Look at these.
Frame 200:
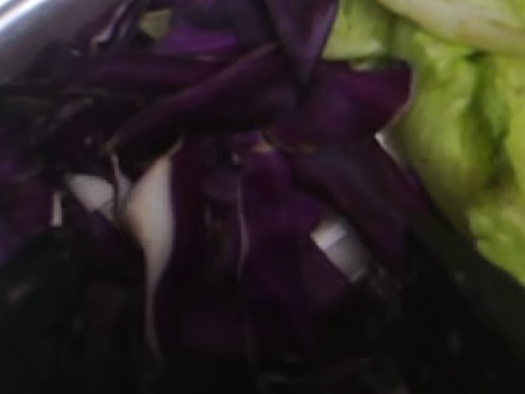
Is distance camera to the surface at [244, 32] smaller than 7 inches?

yes

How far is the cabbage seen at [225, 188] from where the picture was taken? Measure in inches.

That's 5.4 inches.

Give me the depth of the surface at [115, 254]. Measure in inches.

The depth is 5.7 inches.

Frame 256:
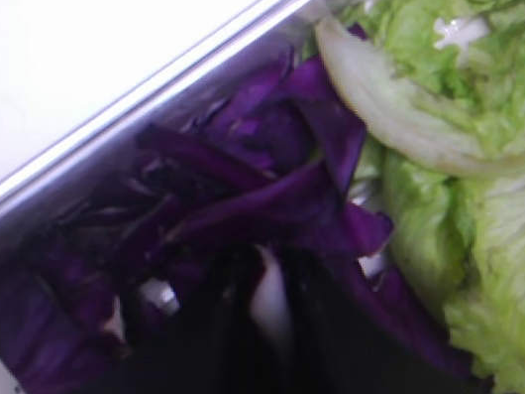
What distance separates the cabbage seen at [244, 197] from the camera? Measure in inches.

Roughly 4.0 inches.

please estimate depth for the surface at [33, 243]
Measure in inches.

Approximately 4.3 inches.

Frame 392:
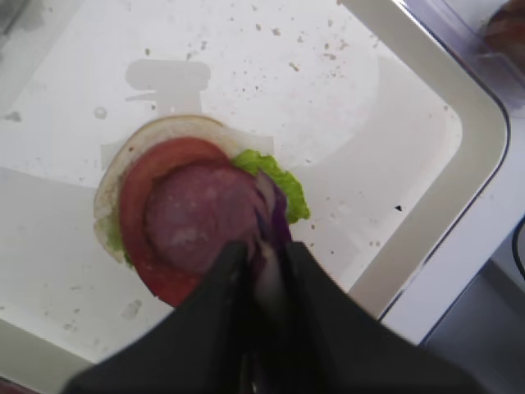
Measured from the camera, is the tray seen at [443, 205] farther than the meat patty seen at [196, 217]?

yes

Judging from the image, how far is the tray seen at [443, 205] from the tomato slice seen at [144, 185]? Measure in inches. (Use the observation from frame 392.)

About 6.4 inches, straight-line.

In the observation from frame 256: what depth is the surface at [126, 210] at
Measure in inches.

The depth is 4.0 inches.

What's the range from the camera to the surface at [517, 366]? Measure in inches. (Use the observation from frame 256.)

Close to 4.6 inches.

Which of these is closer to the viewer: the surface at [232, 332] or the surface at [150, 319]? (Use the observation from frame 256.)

The surface at [232, 332] is closest.

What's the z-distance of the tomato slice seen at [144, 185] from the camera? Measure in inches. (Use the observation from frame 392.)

The tomato slice seen at [144, 185] sits about 7.0 inches away.

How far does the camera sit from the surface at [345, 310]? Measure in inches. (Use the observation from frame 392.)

The surface at [345, 310] sits about 3.1 inches away.

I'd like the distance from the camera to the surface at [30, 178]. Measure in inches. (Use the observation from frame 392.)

The surface at [30, 178] sits about 7.6 inches away.

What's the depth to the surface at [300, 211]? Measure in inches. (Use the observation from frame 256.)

Roughly 4.1 inches.

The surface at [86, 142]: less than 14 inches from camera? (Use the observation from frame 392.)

yes

